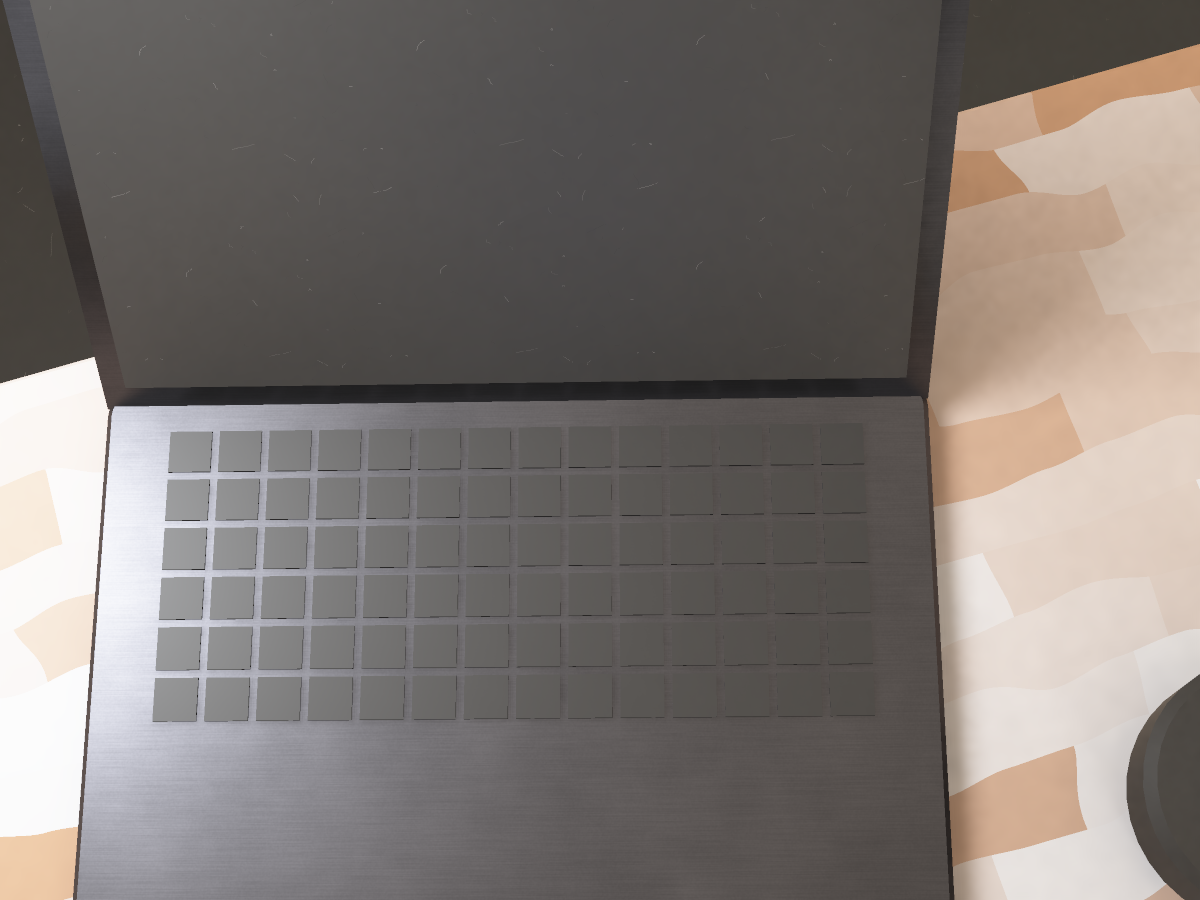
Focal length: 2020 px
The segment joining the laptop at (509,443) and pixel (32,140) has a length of 112.2 cm.
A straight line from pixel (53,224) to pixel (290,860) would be 112.1 cm long.
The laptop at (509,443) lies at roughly 76.5 cm from the camera.
